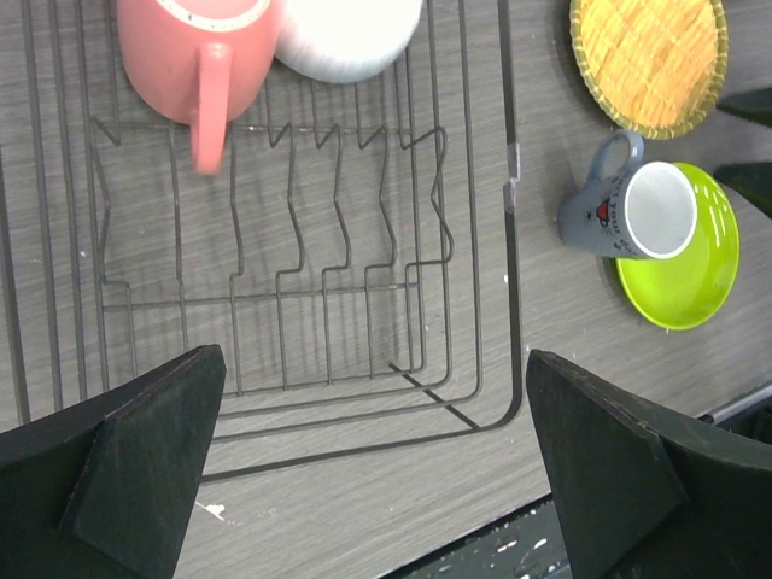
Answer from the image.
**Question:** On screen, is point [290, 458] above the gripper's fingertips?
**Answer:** no

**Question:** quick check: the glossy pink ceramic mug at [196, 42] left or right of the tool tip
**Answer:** left

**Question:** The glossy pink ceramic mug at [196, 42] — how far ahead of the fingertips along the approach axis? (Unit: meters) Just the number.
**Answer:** 0.15

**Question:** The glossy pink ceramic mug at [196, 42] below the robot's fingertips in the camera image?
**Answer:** no

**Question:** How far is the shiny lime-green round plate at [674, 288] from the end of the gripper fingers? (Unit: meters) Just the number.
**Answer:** 0.44

